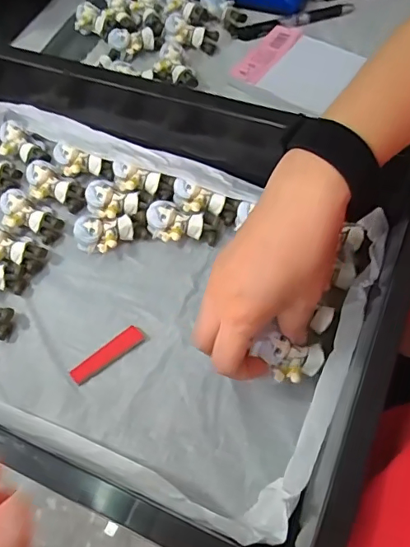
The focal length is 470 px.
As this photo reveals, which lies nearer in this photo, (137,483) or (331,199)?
(331,199)

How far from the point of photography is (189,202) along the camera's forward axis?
0.428 m

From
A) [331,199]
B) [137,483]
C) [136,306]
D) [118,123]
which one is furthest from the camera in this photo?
[118,123]

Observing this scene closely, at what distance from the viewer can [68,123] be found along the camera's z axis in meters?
0.462

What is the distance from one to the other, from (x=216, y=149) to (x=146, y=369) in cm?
21.3

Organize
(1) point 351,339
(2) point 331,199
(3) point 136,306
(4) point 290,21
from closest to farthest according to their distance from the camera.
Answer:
(2) point 331,199 → (1) point 351,339 → (3) point 136,306 → (4) point 290,21

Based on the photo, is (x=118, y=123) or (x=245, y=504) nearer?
(x=245, y=504)

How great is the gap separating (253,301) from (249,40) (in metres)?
0.382

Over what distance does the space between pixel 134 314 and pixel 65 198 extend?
137 millimetres

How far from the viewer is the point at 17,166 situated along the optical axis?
0.482 meters

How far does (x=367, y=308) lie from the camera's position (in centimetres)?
34.9

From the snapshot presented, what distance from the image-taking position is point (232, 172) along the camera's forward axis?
1.412 feet

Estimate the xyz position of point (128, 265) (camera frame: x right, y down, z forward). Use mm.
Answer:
(-68, -6, 416)

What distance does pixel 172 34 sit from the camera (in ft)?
1.793

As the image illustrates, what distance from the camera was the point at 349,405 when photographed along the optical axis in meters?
0.315

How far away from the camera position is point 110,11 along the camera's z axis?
22.21 inches

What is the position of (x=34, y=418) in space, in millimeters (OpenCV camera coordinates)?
(-123, 104, 329)

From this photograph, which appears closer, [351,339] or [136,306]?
[351,339]

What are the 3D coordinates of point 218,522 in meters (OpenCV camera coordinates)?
(0.008, 0.151, 0.277)

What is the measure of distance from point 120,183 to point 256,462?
270 millimetres

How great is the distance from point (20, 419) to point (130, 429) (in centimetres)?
8.0

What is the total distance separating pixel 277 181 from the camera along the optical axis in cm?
28.1

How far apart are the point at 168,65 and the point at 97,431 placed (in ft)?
1.262
